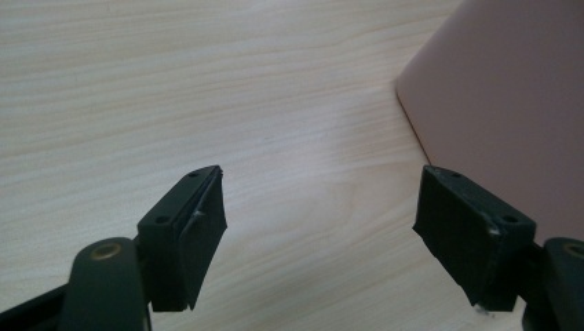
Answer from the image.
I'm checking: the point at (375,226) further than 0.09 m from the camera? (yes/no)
yes
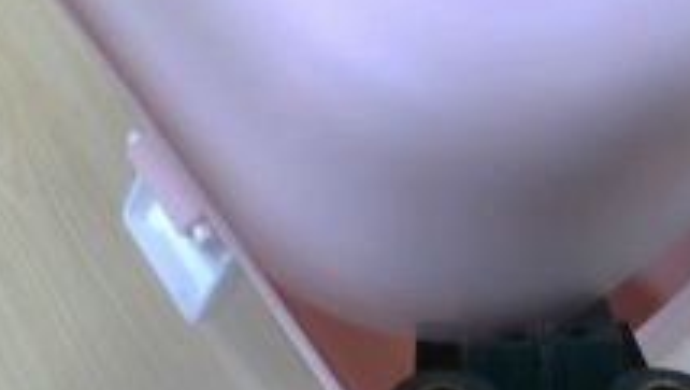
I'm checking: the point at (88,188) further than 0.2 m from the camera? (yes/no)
yes
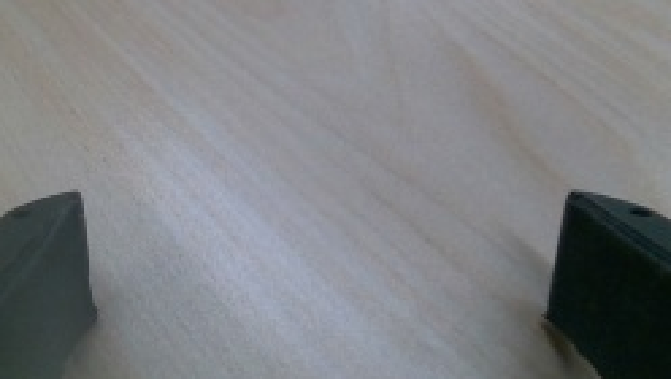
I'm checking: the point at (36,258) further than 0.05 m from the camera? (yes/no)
yes
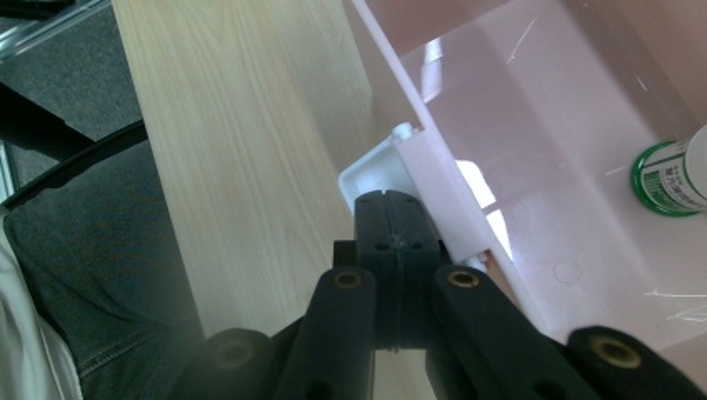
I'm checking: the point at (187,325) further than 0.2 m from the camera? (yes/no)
yes
